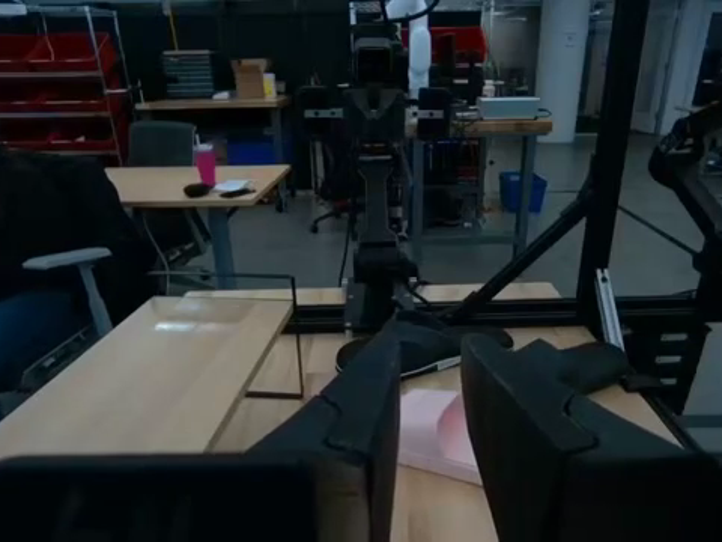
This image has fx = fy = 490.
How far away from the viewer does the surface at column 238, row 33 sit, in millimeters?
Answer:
Approx. 4136 mm
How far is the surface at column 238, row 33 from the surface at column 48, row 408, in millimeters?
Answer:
Approx. 4310 mm
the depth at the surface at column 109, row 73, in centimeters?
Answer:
Approx. 395.9 cm
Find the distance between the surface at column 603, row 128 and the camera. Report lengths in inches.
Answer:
Approx. 28.8 in
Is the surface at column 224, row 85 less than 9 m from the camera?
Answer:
Yes
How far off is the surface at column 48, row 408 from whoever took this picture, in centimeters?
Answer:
Approx. 45.1 cm
